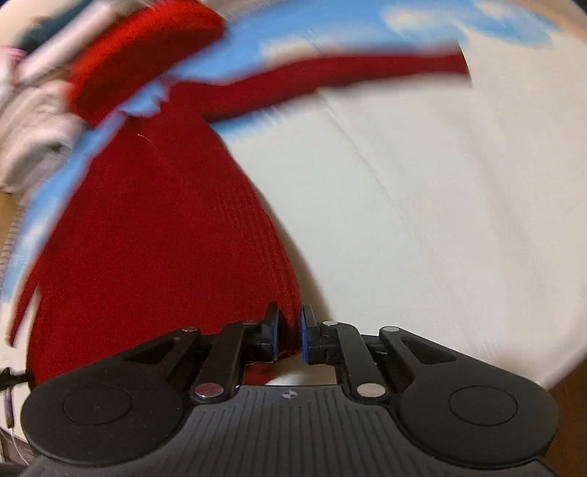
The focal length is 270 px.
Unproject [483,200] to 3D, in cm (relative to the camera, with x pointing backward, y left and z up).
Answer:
(-18.5, -16.2, 3.9)

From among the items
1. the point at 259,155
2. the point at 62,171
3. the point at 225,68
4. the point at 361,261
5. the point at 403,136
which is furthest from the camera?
the point at 62,171

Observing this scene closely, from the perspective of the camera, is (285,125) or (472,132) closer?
(472,132)

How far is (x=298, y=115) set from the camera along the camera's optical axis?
31.7 centimetres

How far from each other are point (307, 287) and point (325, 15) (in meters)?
0.726

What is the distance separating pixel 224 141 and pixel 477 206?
302 mm

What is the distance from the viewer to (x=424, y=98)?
26.1cm

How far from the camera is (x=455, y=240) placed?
181 millimetres

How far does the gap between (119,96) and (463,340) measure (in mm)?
1051

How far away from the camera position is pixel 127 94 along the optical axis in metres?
0.702

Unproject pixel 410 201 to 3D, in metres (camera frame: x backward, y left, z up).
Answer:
(-0.210, -0.100, 0.037)

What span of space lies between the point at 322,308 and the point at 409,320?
0.063 metres

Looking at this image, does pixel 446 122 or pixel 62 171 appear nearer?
pixel 446 122

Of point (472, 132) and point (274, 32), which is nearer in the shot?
point (472, 132)

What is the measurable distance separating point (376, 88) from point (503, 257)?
9.97 inches

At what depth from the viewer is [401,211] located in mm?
209

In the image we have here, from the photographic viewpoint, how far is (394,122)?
0.258 m

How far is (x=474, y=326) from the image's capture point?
14.9 centimetres

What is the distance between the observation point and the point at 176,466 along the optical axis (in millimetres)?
33

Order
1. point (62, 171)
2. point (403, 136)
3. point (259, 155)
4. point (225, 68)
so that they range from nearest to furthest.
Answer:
1. point (403, 136)
2. point (259, 155)
3. point (225, 68)
4. point (62, 171)

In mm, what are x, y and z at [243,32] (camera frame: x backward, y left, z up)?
(-654, 142, 666)

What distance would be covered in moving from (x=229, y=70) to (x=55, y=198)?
25.34 inches

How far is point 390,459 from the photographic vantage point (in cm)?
3.5
